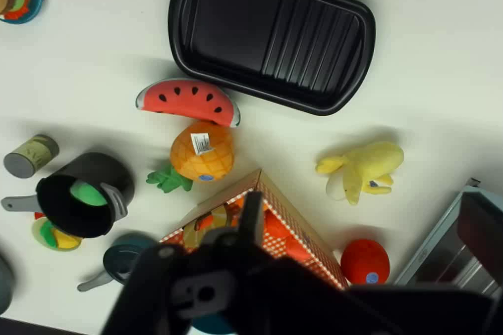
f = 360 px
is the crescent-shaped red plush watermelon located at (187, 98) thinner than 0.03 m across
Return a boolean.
false
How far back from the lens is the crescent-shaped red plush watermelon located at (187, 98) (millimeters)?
478 mm
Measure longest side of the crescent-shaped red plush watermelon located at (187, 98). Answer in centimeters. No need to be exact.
12 cm
